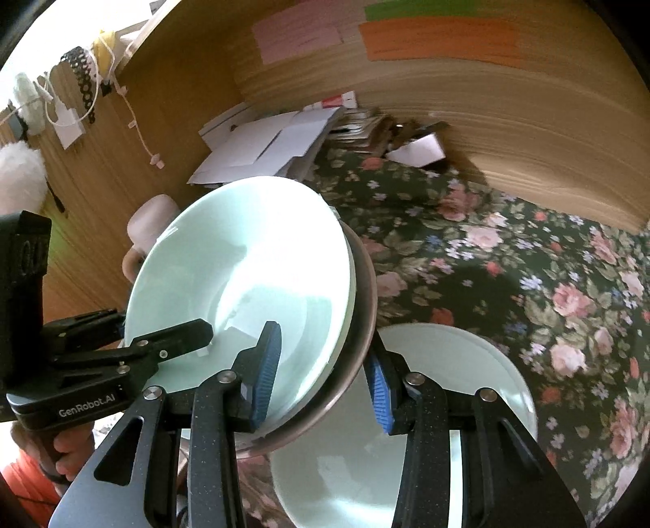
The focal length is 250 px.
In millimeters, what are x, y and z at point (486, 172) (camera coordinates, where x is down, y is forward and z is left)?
(-144, 294, -251)

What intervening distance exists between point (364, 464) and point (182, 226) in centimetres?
22.4

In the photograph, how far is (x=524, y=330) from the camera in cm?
17.5

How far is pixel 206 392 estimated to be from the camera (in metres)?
0.066

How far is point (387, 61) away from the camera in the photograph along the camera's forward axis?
0.243 meters

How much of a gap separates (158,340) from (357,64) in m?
0.392

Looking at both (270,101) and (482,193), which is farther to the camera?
(270,101)

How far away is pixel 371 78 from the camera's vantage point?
0.908 ft

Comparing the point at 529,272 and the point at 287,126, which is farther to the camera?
the point at 287,126

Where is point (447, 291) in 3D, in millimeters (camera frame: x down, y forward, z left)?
(23, 232, -131)

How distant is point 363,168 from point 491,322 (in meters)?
0.215

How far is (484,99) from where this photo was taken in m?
0.215

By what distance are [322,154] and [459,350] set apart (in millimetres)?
251

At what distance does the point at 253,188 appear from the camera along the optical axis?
0.471ft

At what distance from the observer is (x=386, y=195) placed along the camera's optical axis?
288 mm

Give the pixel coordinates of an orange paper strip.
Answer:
(443, 41)

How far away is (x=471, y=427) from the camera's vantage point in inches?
2.28
